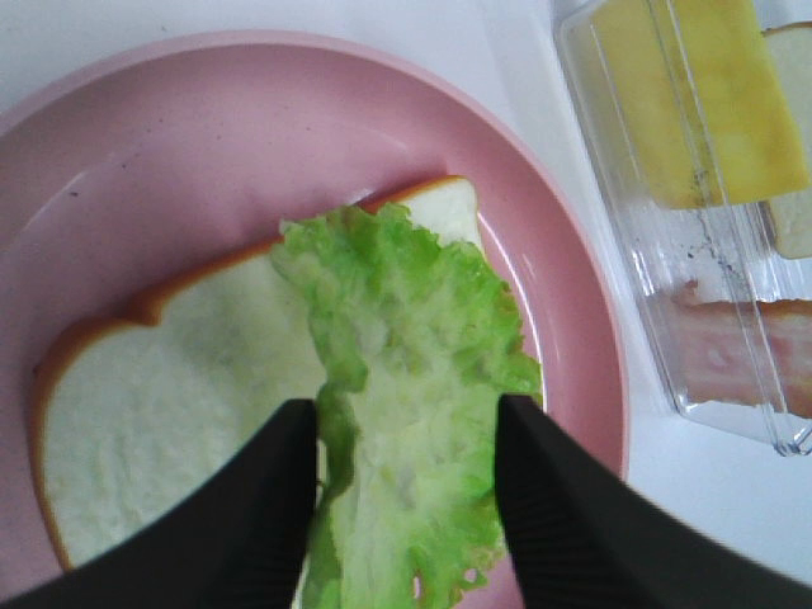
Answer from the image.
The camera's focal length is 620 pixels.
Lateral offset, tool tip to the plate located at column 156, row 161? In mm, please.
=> 61mm left
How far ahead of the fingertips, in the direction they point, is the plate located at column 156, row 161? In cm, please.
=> 5.8cm
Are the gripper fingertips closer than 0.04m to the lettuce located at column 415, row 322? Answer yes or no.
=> no
